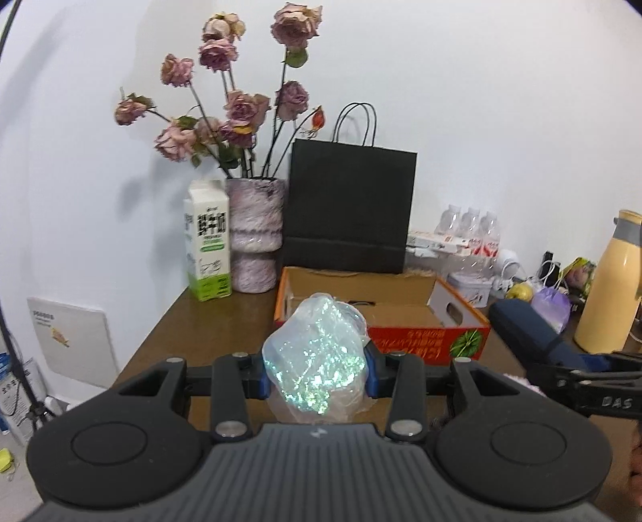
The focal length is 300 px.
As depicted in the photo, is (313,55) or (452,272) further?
(452,272)

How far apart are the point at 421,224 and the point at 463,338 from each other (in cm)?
38.7

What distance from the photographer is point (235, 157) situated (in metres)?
0.54

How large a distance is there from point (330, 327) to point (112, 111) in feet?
2.75

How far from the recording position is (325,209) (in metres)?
0.59

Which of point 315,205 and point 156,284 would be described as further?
point 156,284

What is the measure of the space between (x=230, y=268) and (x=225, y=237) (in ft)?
0.22

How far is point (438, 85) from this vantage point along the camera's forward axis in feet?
2.00

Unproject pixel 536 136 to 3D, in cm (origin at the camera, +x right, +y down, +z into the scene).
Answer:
(64.1, -38.7, 65.2)

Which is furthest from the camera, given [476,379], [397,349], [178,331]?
[178,331]

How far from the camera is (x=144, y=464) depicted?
4.1 centimetres

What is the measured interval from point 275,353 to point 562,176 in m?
1.03

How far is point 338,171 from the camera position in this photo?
57.0 centimetres

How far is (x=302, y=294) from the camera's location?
610 mm

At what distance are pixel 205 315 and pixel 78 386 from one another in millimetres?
869

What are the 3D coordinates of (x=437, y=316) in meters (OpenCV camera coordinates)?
(0.242, 0.101, 0.579)

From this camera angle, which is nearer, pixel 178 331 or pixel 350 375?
pixel 350 375

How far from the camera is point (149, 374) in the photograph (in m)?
0.08

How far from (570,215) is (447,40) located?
26.84 inches

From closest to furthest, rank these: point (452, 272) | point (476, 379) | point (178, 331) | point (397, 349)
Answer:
point (476, 379), point (397, 349), point (178, 331), point (452, 272)

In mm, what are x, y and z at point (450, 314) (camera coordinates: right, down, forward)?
(251, 90, 533)

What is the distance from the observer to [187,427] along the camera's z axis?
0.06 meters

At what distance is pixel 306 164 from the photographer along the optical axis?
1.856ft
